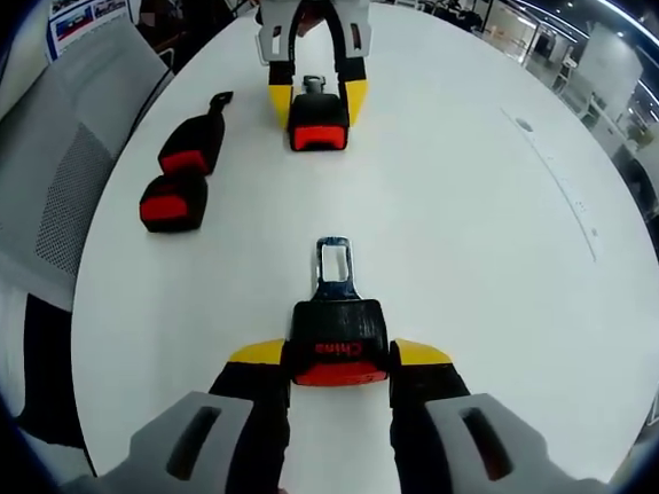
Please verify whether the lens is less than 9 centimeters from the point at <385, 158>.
No.
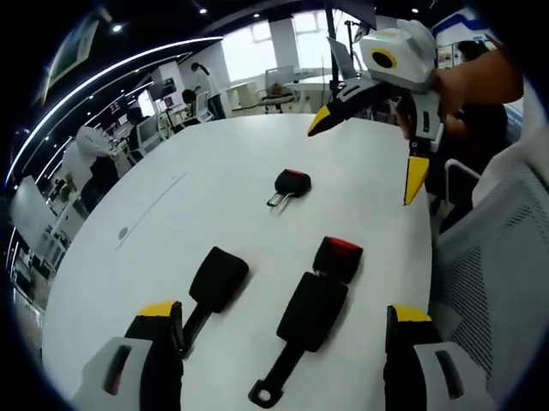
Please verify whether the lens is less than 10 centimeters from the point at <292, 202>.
No.
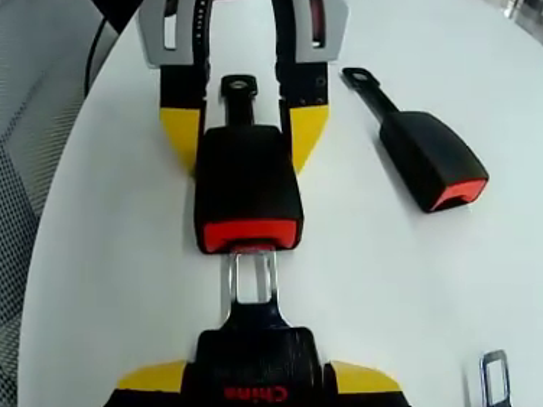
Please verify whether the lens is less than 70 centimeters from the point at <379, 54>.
Yes.
